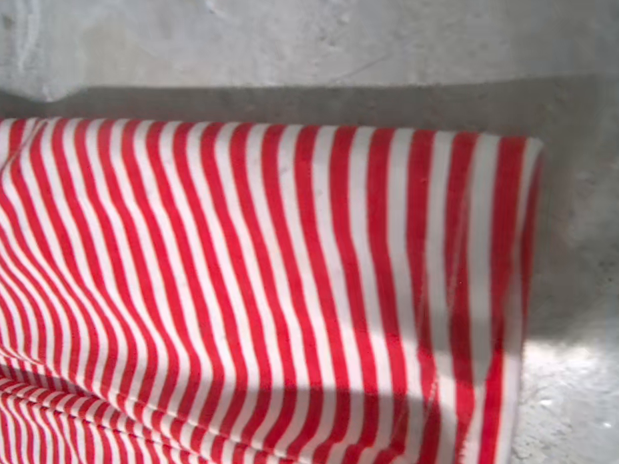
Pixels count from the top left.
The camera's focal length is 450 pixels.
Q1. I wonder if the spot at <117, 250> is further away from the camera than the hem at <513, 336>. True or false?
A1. True

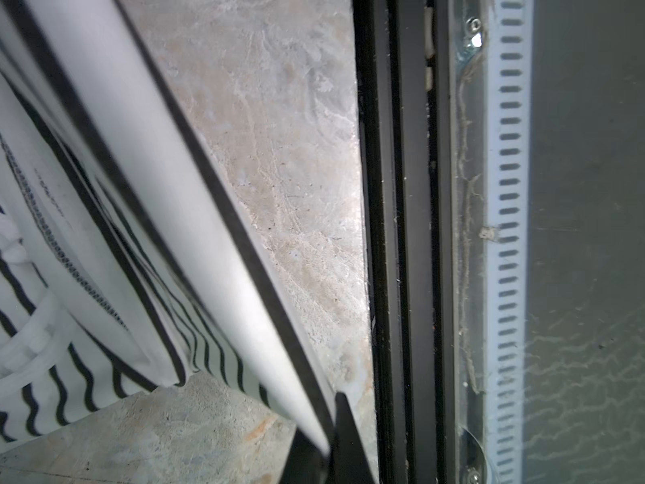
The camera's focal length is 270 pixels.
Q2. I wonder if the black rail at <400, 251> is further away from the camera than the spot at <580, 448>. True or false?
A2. False

